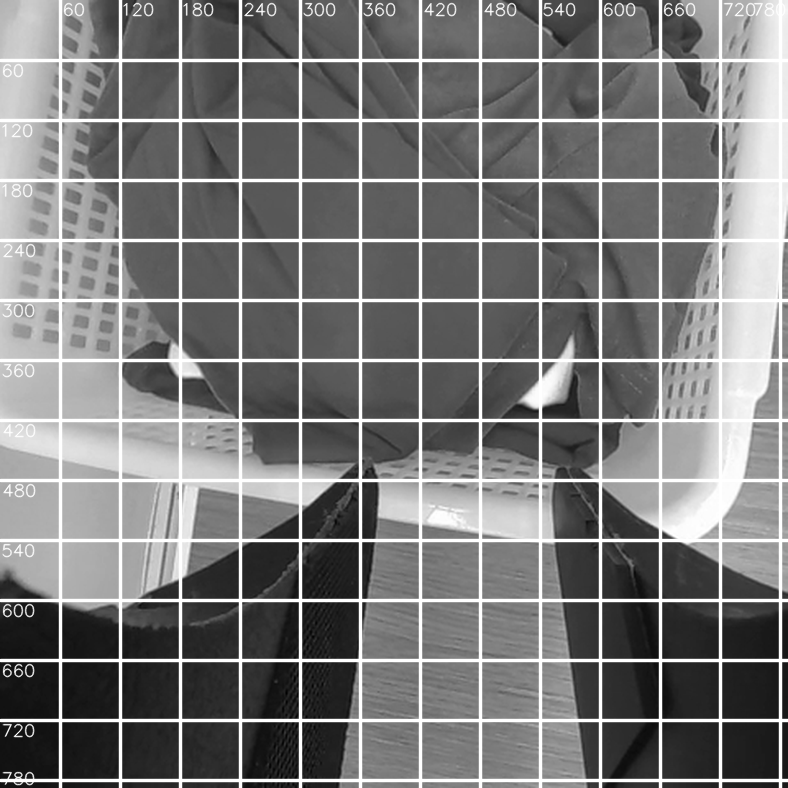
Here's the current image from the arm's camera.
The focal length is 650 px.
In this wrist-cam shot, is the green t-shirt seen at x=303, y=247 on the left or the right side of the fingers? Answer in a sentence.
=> The side of the gripper that the green t-shirt seen at x=303, y=247 is on is the left.
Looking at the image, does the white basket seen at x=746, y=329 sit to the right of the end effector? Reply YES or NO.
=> YES
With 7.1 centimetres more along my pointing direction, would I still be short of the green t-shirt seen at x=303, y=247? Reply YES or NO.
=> YES
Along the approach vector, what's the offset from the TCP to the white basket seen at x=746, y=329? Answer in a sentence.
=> The approach depth from the fingertips to the white basket seen at x=746, y=329 is about 8.2 centimetres.
